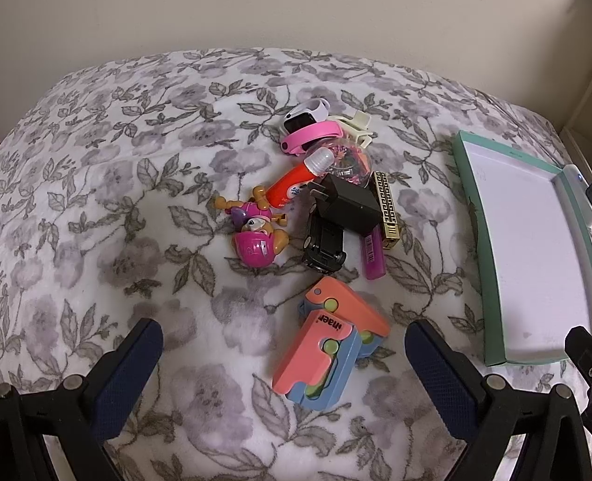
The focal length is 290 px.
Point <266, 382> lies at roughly 20 cm from the camera.
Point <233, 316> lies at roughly 22 cm from the camera.
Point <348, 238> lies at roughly 26 cm from the camera.
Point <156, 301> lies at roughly 22 cm from the camera.
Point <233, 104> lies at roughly 36 cm from the camera.
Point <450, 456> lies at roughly 16 cm from the camera.
